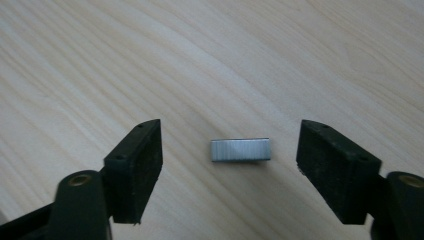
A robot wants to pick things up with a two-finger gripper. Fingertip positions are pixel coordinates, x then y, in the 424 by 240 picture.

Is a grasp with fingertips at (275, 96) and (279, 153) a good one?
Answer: No

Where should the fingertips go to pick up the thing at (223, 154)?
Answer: [[238, 122], [240, 180]]

